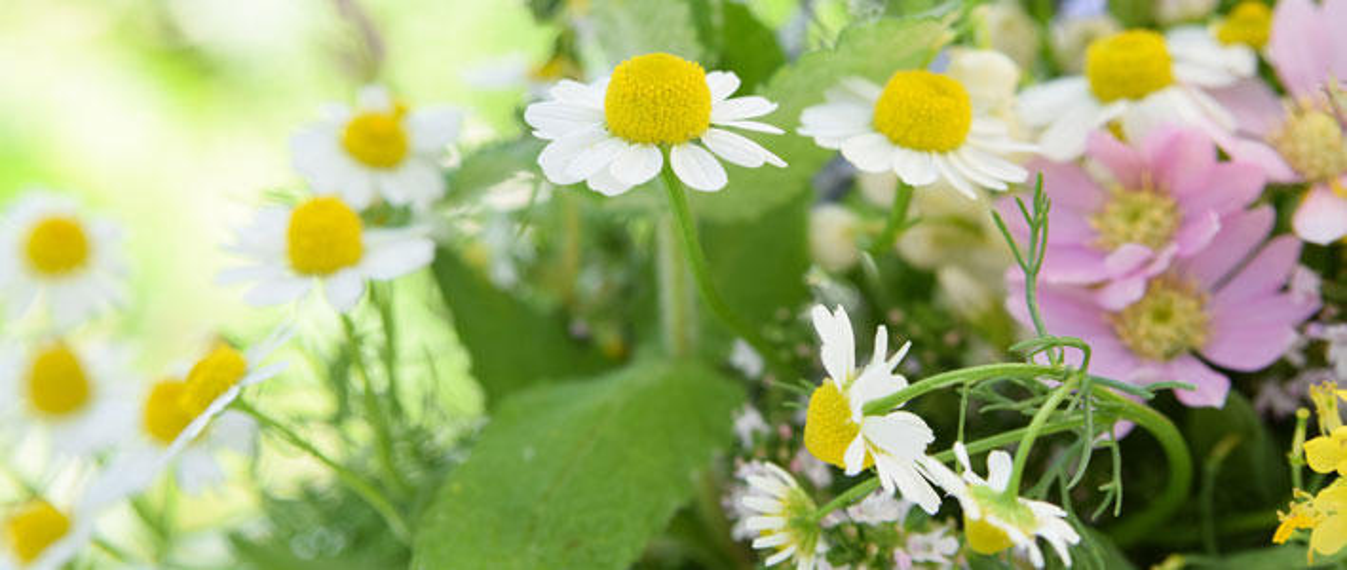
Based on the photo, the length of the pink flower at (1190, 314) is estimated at 2.8cm.
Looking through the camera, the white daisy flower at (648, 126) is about 16.1cm away.
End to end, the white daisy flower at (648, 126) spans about 2.1cm.
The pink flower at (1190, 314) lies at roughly 18.4cm from the camera.
